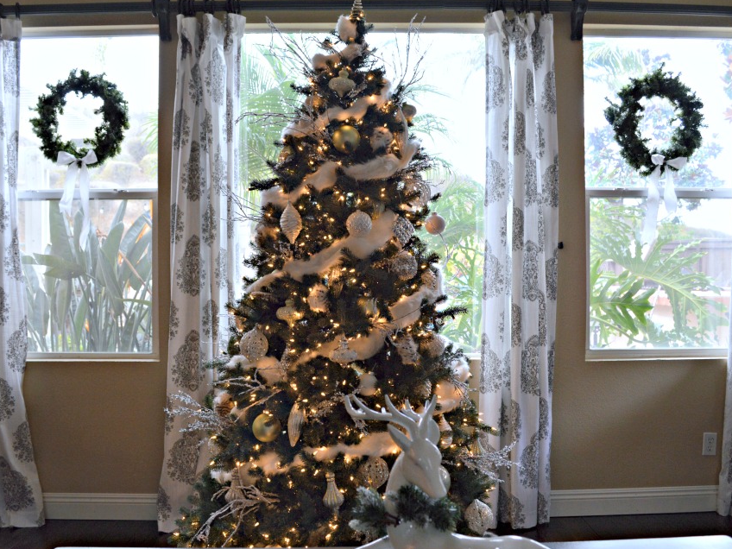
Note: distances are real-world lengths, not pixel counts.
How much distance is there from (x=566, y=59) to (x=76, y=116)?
100.0 inches

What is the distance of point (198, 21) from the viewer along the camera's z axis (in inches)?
119

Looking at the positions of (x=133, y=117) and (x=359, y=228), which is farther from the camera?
(x=133, y=117)

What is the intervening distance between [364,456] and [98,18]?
260 centimetres

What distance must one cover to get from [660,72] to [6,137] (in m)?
3.28

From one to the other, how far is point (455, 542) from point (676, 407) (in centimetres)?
249

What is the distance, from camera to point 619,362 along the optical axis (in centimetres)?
312

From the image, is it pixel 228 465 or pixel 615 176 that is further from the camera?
pixel 615 176

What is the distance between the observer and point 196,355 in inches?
116

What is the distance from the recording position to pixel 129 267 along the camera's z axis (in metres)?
3.14

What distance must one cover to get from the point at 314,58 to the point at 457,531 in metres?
1.63

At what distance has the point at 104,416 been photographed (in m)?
3.07

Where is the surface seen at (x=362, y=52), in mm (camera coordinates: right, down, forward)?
(-10, -756, 2056)

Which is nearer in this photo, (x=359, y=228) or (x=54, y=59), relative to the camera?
(x=359, y=228)

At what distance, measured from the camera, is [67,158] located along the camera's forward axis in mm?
2997

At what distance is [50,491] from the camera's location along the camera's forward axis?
3.06 metres

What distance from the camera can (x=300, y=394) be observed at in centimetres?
191

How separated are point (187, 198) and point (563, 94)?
196 cm

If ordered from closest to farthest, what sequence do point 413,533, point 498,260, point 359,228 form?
point 413,533 < point 359,228 < point 498,260

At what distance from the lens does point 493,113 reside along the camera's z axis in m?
2.97

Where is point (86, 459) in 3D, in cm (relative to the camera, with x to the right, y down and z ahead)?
(-141, 94, 307)

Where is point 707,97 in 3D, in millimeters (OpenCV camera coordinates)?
(1837, -950, 3233)

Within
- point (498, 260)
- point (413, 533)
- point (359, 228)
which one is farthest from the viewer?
point (498, 260)
